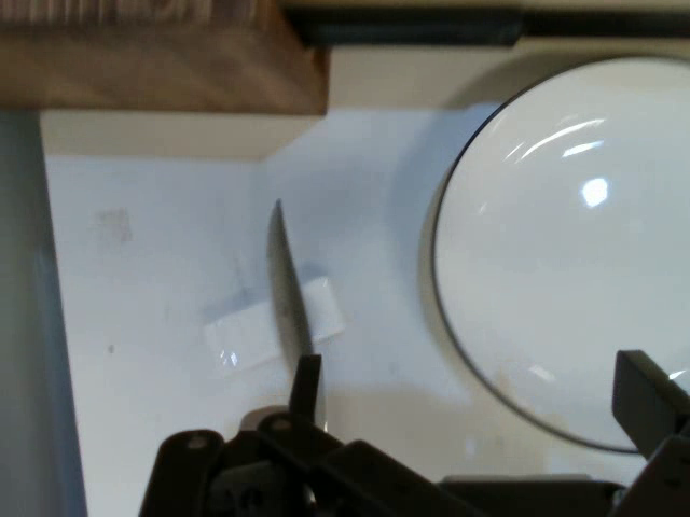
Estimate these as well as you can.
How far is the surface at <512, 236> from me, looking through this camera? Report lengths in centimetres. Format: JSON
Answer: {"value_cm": 32.9}
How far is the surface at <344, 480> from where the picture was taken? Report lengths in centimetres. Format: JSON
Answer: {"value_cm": 10.3}
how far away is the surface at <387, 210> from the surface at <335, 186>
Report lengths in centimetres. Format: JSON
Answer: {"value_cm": 3.1}
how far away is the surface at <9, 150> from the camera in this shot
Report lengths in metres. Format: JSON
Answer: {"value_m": 0.383}
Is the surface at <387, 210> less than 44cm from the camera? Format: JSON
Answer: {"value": true}
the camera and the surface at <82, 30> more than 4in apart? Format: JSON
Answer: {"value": true}
